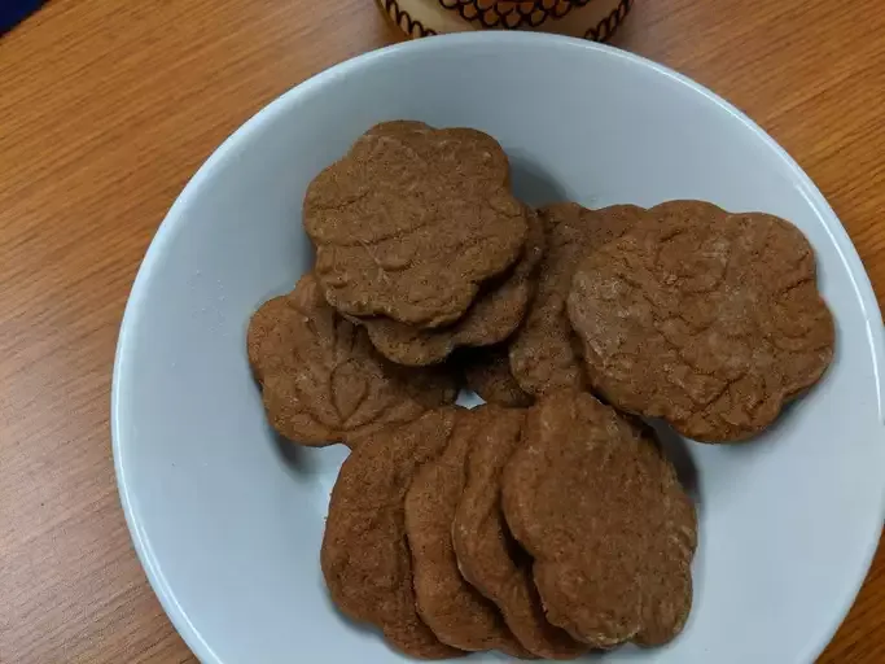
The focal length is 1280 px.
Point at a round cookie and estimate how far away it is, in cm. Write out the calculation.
Location: (704, 320)
Endpoints: (569, 305), (833, 333)
Apparent size = √((833 - 569)² + (333 - 305)²) = 265 px
True size ≈ 6.4 cm
Distance from the camera = focal length × true size / apparent size = 1280 × 6.4 / 265 = 30.9 cm
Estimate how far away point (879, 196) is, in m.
0.354
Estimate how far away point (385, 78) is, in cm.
32.3
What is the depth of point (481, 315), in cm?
31.3
